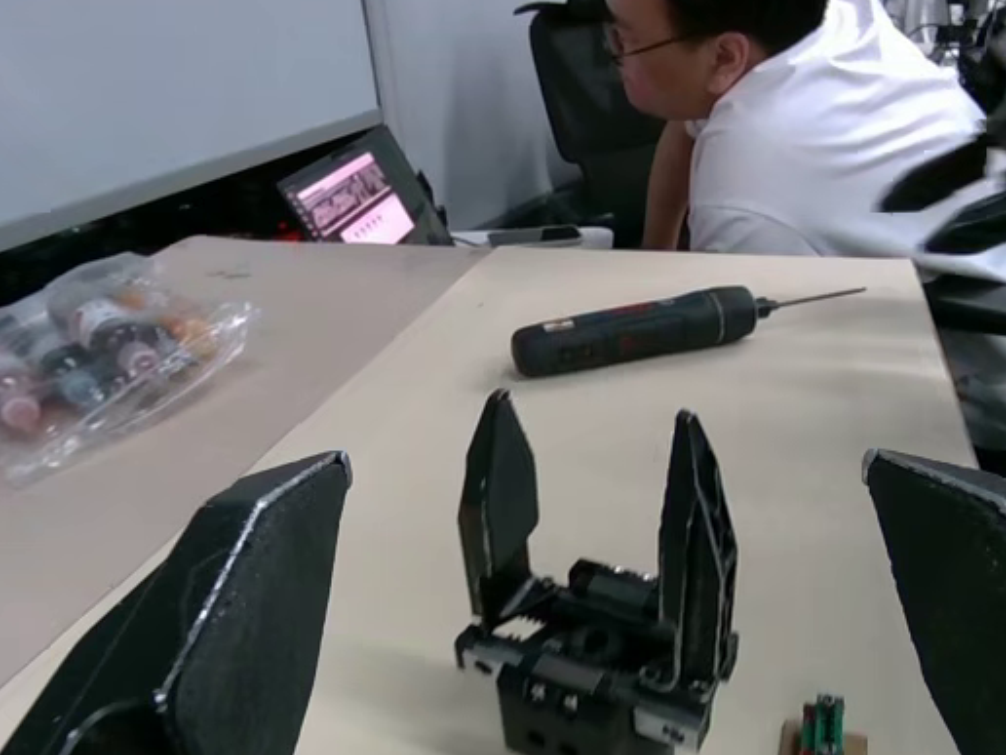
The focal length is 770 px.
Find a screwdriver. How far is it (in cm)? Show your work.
Location: (720, 315)
Endpoints: (685, 295), (694, 349)
Apparent span = √((694 - 685)² + (349 - 295)²) = 55 px
Actual span ≈ 3.7 cm
Distance = focal length × actual span / apparent span = 770 × 3.7 / 55 = 51.8 cm
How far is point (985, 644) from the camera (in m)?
0.075
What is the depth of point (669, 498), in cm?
18.9
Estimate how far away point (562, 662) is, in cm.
22.0
